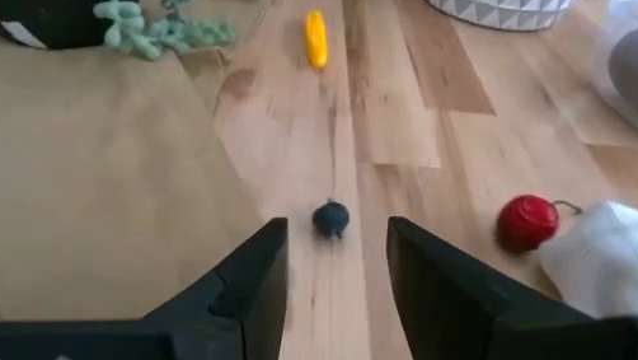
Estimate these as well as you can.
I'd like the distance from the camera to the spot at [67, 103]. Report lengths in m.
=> About 0.200 metres
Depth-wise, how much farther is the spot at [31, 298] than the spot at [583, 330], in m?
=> About 0.092 metres
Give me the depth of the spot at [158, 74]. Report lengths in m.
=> About 0.220 metres
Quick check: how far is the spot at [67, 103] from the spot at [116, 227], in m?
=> About 0.086 metres
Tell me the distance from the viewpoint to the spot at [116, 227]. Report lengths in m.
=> About 0.157 metres
